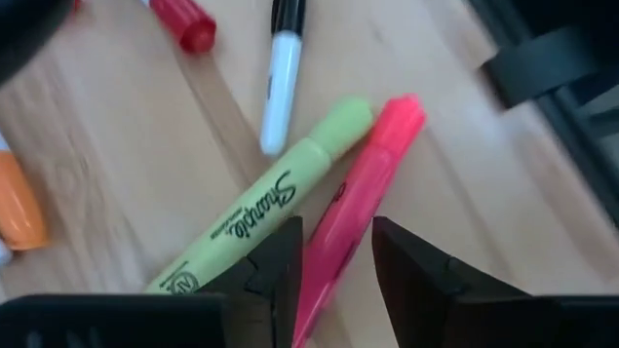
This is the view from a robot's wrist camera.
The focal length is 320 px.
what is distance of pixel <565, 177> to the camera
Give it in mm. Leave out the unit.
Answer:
144
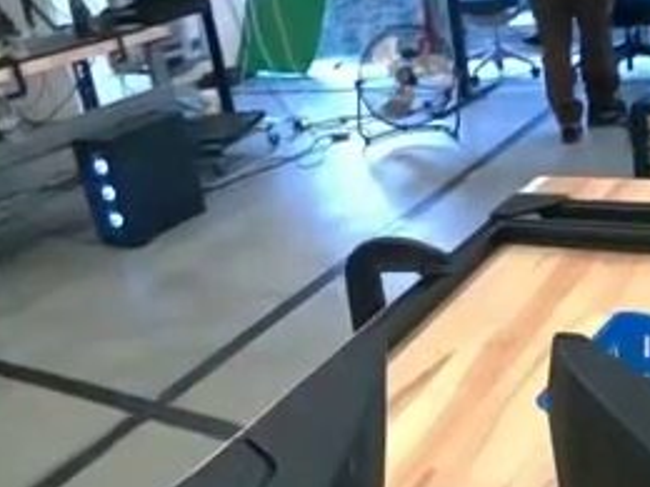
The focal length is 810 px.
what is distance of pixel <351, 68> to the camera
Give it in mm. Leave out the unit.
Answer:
5410
